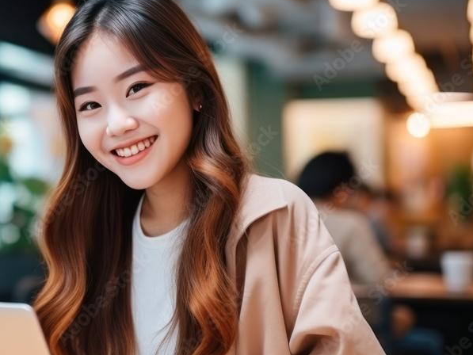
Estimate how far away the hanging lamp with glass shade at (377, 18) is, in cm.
555.5
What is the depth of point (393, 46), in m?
6.492
